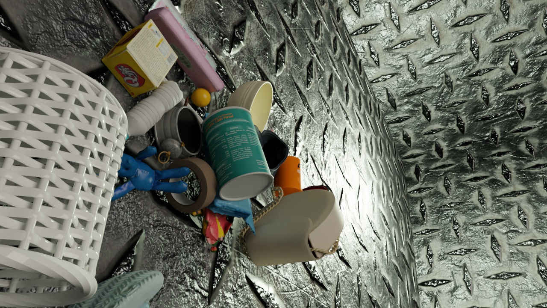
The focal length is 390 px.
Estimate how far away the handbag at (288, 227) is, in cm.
87.4
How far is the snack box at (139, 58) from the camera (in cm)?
67.9
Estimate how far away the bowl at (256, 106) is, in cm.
93.7
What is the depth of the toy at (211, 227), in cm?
75.8
